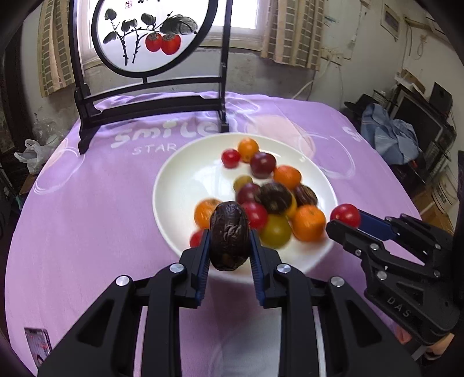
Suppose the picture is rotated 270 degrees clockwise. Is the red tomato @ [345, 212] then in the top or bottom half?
Top.

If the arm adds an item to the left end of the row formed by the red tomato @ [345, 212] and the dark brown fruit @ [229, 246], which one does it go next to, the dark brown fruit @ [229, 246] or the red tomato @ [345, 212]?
The dark brown fruit.

